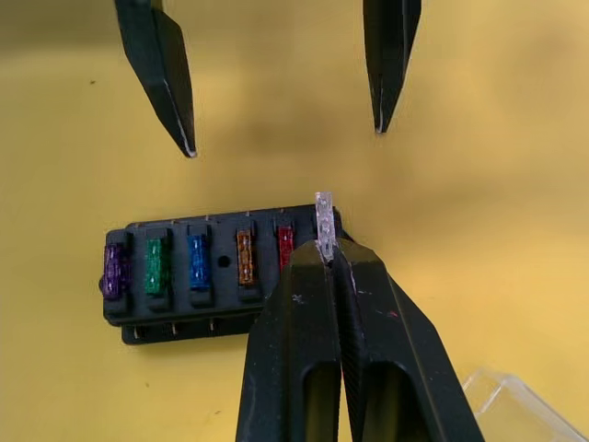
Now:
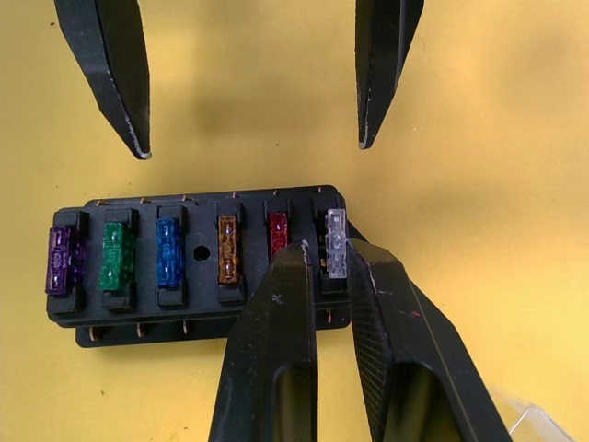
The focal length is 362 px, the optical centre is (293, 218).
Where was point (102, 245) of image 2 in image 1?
[145, 257]
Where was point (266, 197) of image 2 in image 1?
[274, 214]
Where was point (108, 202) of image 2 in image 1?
[144, 224]
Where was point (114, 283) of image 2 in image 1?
[156, 287]
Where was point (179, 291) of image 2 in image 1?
[207, 292]
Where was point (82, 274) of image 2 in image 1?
[129, 282]
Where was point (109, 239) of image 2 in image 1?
[150, 253]
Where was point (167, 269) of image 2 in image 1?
[197, 274]
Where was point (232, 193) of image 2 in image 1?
[246, 213]
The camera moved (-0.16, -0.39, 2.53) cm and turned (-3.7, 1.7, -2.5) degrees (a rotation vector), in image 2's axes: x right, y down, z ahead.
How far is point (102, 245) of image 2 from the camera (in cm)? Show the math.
Match in image 1: (145, 257)
Lens distortion: small
Corrected for the turn = (145, 257) rotated by (3.7, -1.7, 2.5) degrees = (132, 227)
Parallax in x = 132 − 102 = 30 px
Pixels from centre = 132 − 293 = -161 px
Depth = (focal length × move right − pixels from centre × move ahead) / parallax = (362 × (-0.16) − (-161) × 2.53) / 30 = (-57.92 − (-407.33)) / 30 = 349.41 / 30 = 11.6 cm
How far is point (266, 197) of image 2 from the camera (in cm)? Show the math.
Match in image 1: (274, 214)
Lens distortion: small
Corrected for the turn = (274, 214) rotated by (3.7, -1.7, 2.5) degrees = (264, 189)
Parallax in y = 189 − 197 = -8 px, too small to triangulate
Depth ≈ 12.0 cm
